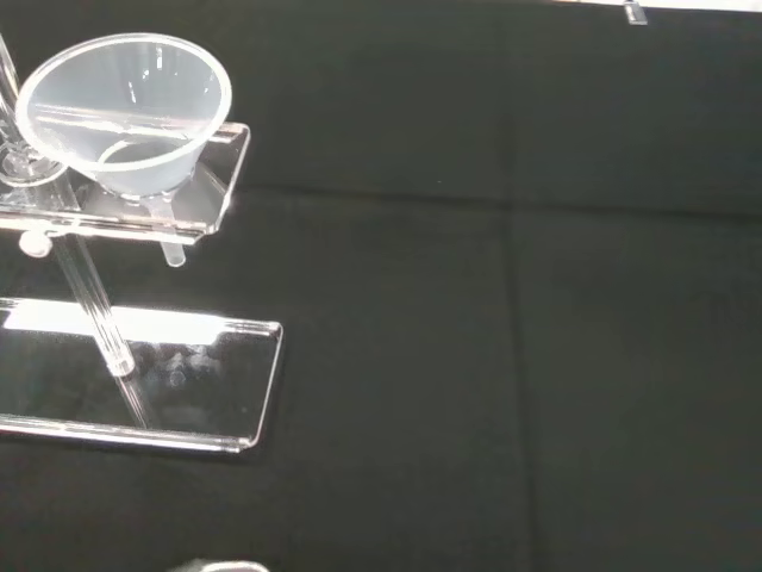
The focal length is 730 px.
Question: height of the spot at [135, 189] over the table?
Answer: The spot at [135, 189] is 7.6 inches above the table.

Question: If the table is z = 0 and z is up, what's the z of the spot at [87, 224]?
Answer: Measured up from the table, the spot at [87, 224] is at 6.9 inches.

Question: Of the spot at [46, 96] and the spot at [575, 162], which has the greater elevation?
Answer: Of the spot at [46, 96] and the spot at [575, 162], the spot at [46, 96] is higher.

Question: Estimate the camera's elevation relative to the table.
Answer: The lens's height over the table is 16.3 inches.

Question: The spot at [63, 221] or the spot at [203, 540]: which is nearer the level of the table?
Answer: The one that's lower is the spot at [203, 540].

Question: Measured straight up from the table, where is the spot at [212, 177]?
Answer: The spot at [212, 177] is 7.3 inches above the table.

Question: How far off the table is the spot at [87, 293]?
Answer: Measured up from the table, the spot at [87, 293] is at 3.4 inches.

